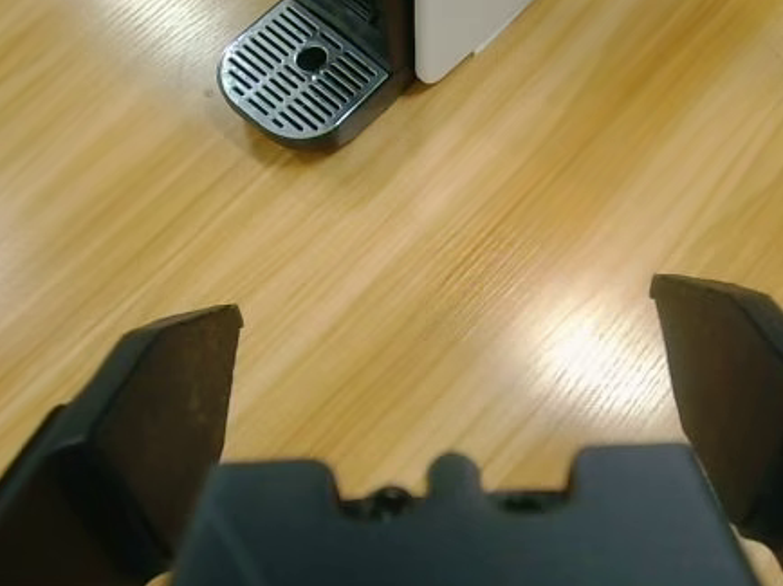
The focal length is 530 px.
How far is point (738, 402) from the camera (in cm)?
9.3
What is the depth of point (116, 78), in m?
0.334
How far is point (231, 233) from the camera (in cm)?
31.4
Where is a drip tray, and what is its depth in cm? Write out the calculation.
Pixel: (291, 73)
Edge pixels: (243, 37), (349, 120)
Apparent span = sqrt((349 - 243)**2 + (120 - 37)**2) = 135 px
Physical span ~ 8.2 cm
Distance from the camera = focal length * physical span / apparent span = 530 * 8.2 / 135 = 32.2 cm
